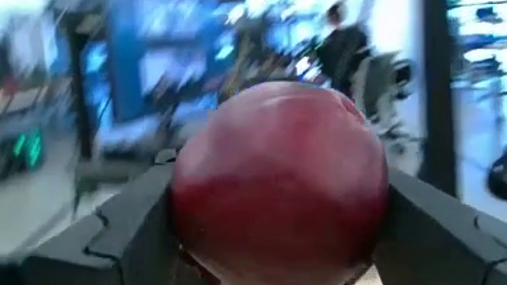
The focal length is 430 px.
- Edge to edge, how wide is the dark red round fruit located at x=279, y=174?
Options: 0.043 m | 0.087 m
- 0.043 m
